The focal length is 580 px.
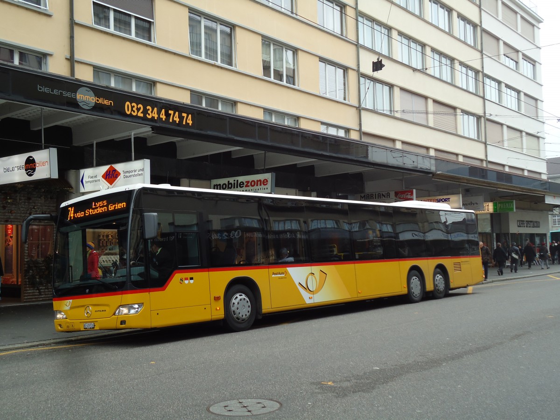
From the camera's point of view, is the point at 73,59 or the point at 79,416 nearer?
the point at 79,416

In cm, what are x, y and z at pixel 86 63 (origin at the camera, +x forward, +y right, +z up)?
(1633, -545, 412)

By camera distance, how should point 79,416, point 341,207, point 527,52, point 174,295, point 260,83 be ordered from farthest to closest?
point 527,52
point 260,83
point 341,207
point 174,295
point 79,416

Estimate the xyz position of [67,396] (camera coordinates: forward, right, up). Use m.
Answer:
(6.17, -2.26, -1.98)

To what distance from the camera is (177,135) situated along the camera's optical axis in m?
15.3

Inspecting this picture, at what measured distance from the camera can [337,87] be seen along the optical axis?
1032 inches

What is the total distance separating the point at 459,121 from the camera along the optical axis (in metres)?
35.9

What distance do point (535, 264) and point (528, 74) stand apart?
15.5 meters

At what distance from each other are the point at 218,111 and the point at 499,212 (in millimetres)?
24632

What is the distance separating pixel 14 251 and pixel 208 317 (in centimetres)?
934

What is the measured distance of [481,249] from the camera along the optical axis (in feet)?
97.5

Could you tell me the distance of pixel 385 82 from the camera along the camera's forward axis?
29.6 m

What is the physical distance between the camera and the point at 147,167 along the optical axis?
1288cm

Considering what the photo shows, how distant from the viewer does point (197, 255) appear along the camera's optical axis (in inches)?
432

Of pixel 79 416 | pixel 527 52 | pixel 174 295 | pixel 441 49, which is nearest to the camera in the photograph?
pixel 79 416

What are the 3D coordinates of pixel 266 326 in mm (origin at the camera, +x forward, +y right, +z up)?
(12547, -298, -2519)

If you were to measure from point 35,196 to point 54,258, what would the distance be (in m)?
6.15

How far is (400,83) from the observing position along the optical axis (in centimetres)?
3069

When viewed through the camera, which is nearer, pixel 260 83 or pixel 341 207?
pixel 341 207

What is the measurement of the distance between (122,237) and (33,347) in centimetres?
266

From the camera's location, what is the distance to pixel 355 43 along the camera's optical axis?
2733cm

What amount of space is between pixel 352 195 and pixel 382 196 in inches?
58.8
